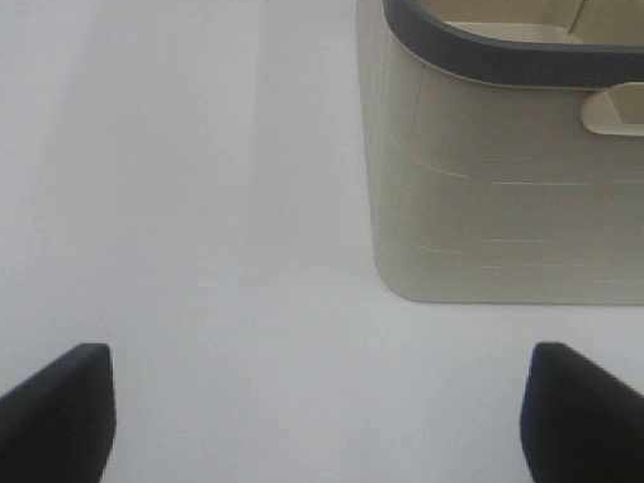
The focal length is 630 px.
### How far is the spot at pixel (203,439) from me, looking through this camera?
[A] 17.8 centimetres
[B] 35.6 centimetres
B

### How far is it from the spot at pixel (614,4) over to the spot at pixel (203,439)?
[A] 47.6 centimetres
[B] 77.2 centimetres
A

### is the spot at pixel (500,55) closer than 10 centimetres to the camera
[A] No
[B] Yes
A

